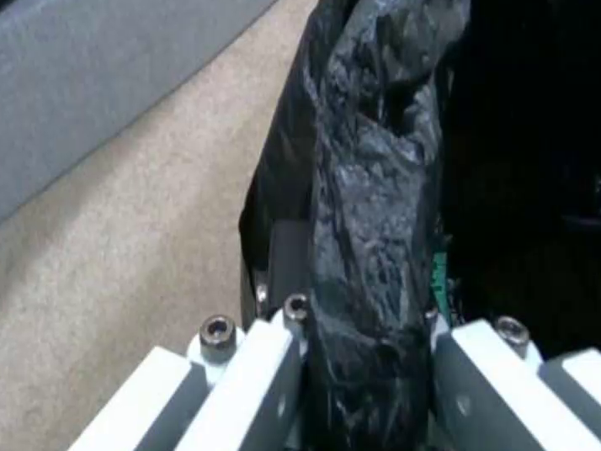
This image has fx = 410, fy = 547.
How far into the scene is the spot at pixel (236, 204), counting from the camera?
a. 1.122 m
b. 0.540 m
b.
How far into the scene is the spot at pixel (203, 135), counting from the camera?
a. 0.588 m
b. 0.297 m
a.
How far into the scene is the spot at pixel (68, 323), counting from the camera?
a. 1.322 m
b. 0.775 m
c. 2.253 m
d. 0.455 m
d.
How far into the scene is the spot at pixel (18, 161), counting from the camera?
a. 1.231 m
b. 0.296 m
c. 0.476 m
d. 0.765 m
c.
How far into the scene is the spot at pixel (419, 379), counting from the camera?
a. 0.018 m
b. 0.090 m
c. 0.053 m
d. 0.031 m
b.
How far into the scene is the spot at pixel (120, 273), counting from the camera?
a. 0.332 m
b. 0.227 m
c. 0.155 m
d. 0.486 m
d.
